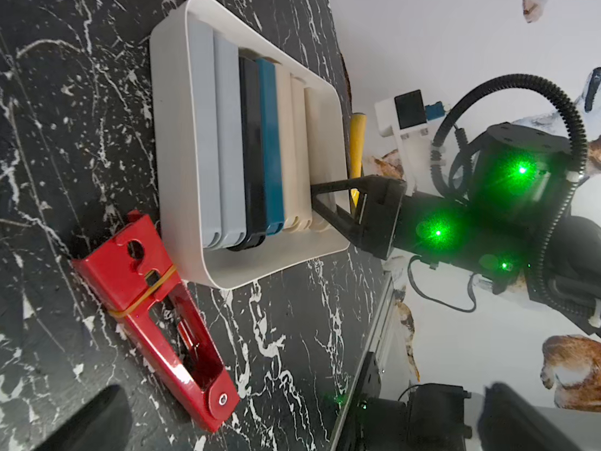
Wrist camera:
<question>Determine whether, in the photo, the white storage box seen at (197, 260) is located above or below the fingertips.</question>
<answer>above</answer>
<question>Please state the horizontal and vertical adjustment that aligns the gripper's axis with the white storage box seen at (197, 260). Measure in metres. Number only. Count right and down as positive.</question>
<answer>-0.065, 0.042</answer>
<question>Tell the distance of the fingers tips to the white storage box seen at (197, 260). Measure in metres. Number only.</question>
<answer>0.140</answer>
